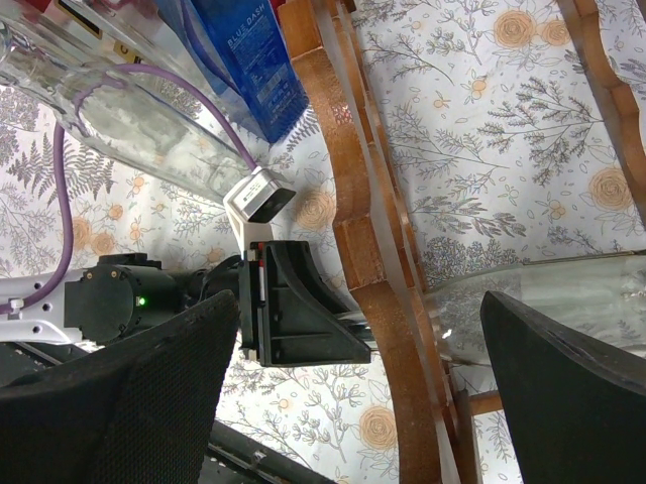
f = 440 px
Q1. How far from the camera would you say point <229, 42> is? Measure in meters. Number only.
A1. 0.335

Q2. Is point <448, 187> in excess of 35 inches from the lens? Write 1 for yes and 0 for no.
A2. 0

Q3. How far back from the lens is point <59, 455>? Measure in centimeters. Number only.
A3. 6.6

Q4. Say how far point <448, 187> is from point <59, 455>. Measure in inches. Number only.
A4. 15.4

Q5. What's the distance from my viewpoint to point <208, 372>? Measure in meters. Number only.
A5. 0.125

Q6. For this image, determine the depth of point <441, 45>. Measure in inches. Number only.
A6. 17.1

